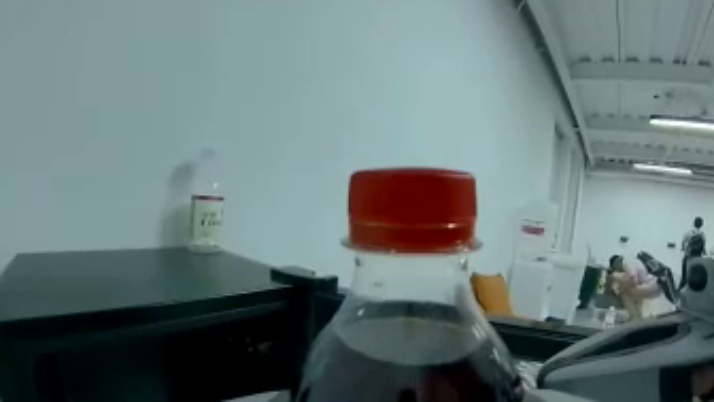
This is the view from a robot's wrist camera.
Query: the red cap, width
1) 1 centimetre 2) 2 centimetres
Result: 2
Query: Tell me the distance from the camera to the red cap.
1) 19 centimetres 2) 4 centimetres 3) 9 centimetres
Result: 3
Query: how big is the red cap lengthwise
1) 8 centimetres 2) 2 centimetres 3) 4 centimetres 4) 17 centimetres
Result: 3
